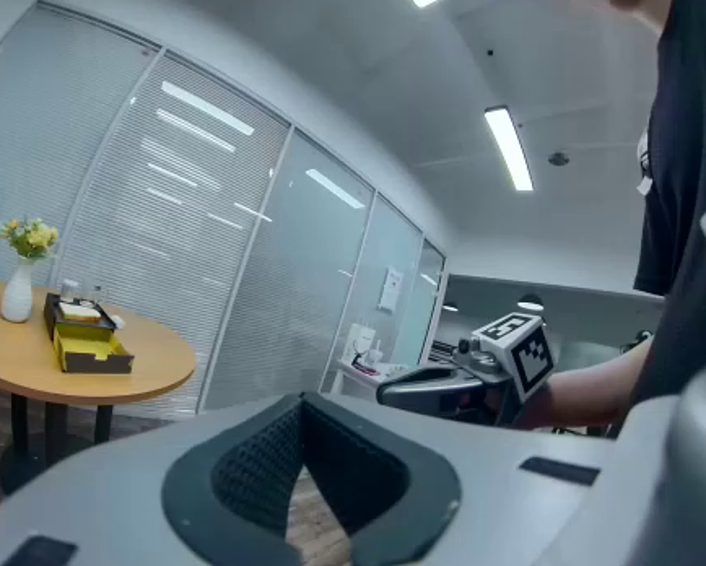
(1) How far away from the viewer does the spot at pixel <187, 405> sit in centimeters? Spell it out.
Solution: One hundred thirty-eight centimetres
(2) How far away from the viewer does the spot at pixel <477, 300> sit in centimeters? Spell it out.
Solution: Three hundred fifty-five centimetres
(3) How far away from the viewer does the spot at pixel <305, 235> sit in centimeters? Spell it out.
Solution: One hundred eighty-six centimetres
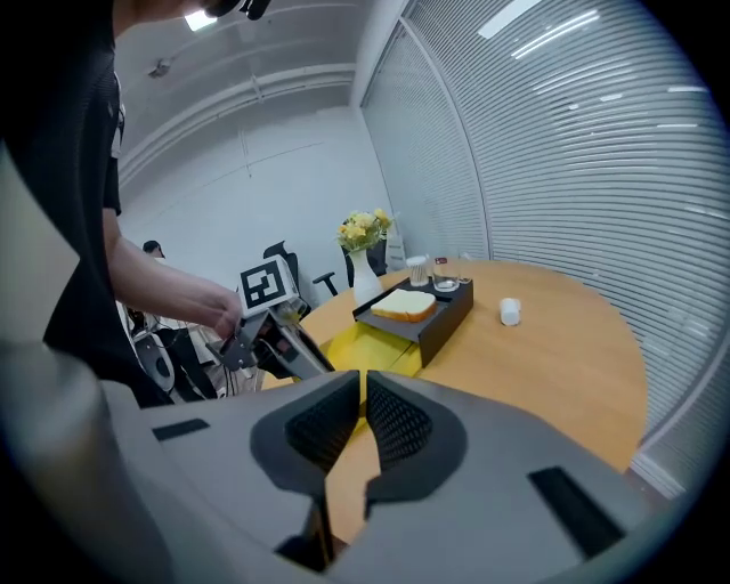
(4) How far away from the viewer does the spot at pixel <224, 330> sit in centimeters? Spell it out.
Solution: Nineteen centimetres
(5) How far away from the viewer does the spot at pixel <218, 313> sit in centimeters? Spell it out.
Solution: Nineteen centimetres
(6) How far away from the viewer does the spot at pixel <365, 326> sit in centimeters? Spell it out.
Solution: Forty-four centimetres
